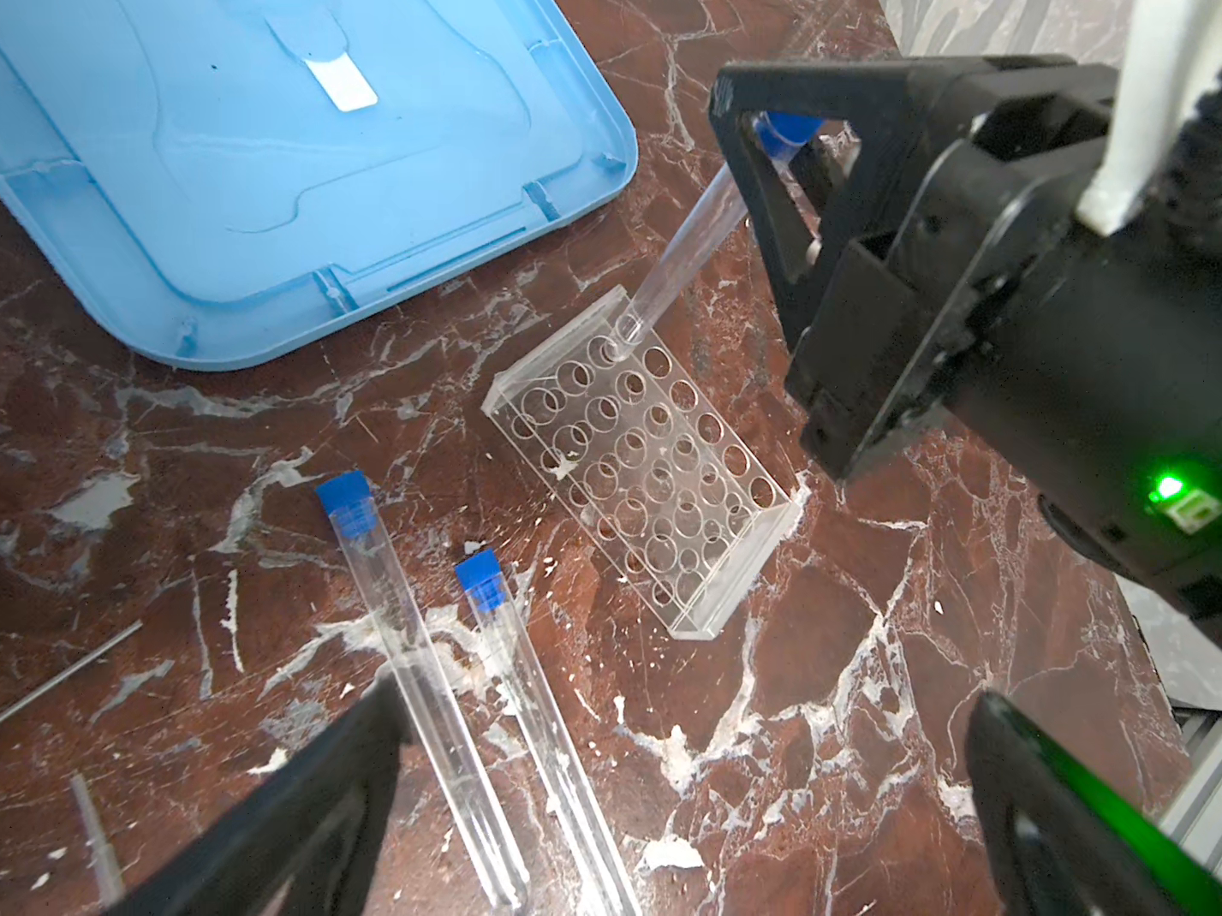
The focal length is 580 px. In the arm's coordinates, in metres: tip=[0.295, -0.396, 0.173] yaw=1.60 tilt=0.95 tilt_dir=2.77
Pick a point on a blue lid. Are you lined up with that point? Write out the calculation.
Blue lid: pixel (218, 112)
Where the gripper would land, going straight down: (478, 686)
Offset right in the picture ≈ -0.129 m
Offset up in the picture ≈ 0.204 m
Picture right, in the arm's axes = (cos(yaw), sin(yaw)) = (cos(1.60), sin(1.60)) = (-0.029, 1.000)
Picture up, in the arm's axes = (-sin(yaw), cos(yaw)) = (-1.000, -0.029)
Move = offset right × picture right + offset up × picture up = -0.129 × (-0.029, 1.000) + 0.204 × (-1.000, -0.029) = (-0.200, -0.135) m
Goal = tip + move = (0.295, -0.396) + (-0.200, -0.135) = (0.095, -0.531) m
Distance to move = √((-0.200)² + (-0.135)²) = 0.241 m
Lined up (within 0.02 m)? 0.241 ≥ 0.02, so no
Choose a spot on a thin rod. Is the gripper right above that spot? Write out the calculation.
Thin rod: pixel (13, 709)
Where the gripper would land, going straight down: (478, 686)
Offset right in the picture ≈ -0.130 m
Offset up in the picture ≈ -0.002 m
Picture right, in the arm's axes = (cos(yaw), sin(yaw)) = (cos(1.60), sin(1.60)) = (-0.029, 1.000)
Picture up, in the arm's axes = (-sin(yaw), cos(yaw)) = (-1.000, -0.029)
Move = offset right × picture right + offset up × picture up = -0.130 × (-0.029, 1.000) + (-0.002) × (-1.000, -0.029) = (0.006, -0.130) m
Goal = tip + move = (0.295, -0.396) + (0.006, -0.130) = (0.301, -0.526) m
Distance to move = √(0.006² + (-0.130)²) = 0.130 m
Lined up (within 0.02 m)? 0.130 ≥ 0.02, so no
